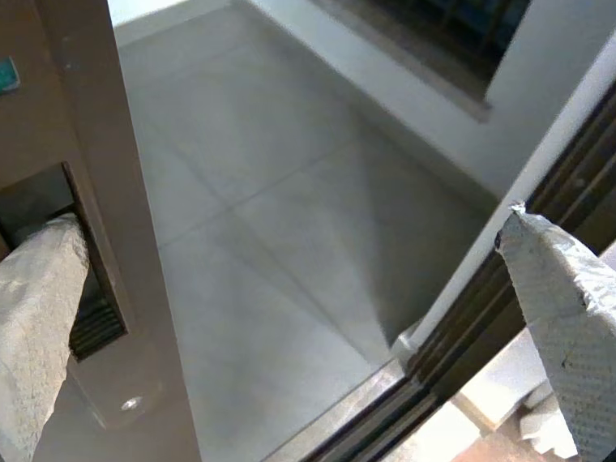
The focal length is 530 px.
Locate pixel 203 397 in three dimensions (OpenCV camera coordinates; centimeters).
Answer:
(-24.4, 38.5, 118.9)

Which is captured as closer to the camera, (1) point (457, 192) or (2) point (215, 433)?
(2) point (215, 433)

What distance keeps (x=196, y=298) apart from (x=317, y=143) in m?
0.630

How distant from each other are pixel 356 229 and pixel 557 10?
67.5cm

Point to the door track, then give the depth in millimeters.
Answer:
[345,460], 1146 millimeters

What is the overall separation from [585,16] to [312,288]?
831 mm

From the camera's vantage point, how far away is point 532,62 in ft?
4.252

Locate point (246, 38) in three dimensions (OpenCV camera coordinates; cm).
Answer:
(-22.1, -66.4, 185.8)

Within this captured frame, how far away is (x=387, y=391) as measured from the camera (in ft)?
4.164

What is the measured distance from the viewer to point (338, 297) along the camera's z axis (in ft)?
4.545

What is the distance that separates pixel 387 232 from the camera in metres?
1.515

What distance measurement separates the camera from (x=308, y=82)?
1.784 metres

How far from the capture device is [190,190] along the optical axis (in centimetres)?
149.0

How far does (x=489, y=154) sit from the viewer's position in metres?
1.521

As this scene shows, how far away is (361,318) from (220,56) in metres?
1.019

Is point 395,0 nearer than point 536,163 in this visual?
No

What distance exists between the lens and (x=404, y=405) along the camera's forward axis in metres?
1.239
